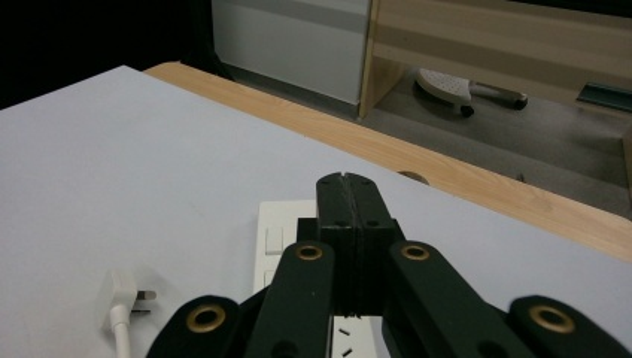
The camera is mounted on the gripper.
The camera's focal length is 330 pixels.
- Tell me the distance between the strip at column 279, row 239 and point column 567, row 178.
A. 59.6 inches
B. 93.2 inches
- A. 59.6 inches
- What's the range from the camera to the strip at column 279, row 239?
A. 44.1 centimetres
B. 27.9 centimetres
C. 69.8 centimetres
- B. 27.9 centimetres
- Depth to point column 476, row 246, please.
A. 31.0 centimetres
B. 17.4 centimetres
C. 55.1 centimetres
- A. 31.0 centimetres
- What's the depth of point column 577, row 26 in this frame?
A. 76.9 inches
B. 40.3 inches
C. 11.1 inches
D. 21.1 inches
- B. 40.3 inches
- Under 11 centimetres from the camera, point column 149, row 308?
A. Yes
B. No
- B. No
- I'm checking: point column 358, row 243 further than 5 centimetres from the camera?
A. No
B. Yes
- B. Yes
